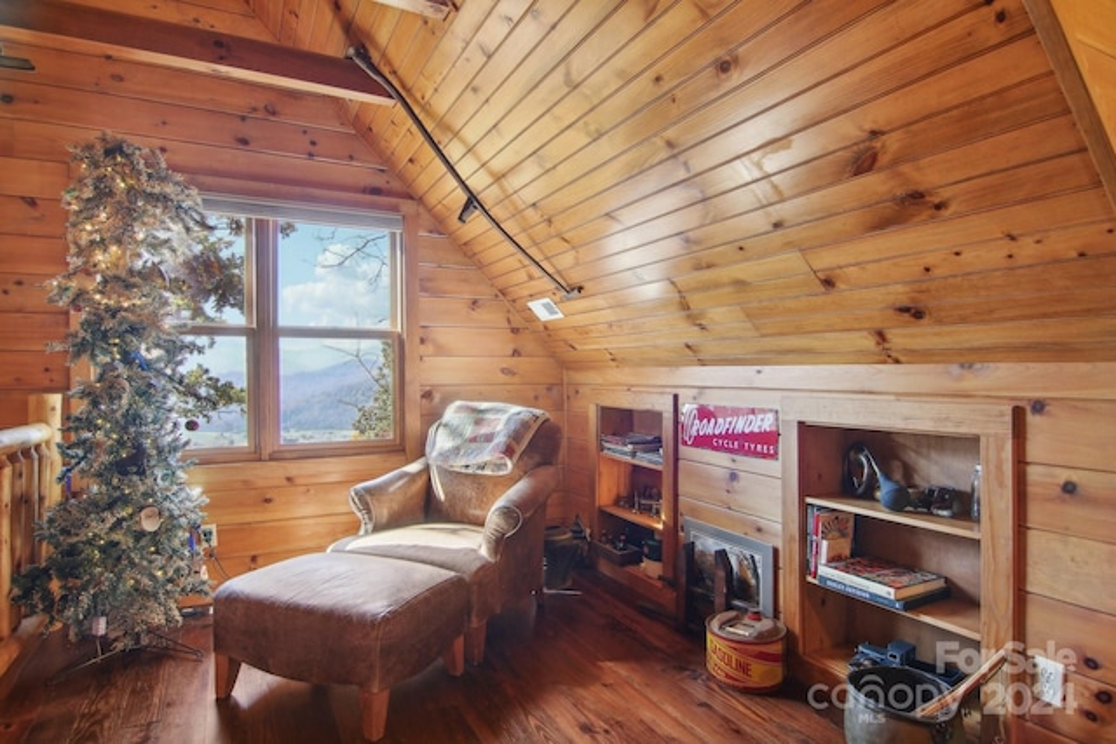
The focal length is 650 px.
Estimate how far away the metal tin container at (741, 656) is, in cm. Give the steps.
Endpoints: (749, 610), (749, 691)
True size ≈ 29.0 cm
Size in pixels = 691 - 610 = 81 px
Distance = focal length · true size / size in pixels = 650 · 29.0 / 81 = 232.7 cm
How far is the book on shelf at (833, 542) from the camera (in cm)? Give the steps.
Endpoints: (817, 506), (816, 578)
True size ≈ 26.5 cm
Size in pixels = √((817 - 816)² + (578 - 506)²) = 72 px
Distance = focal length · true size / size in pixels = 650 · 26.5 / 72 = 239.2 cm
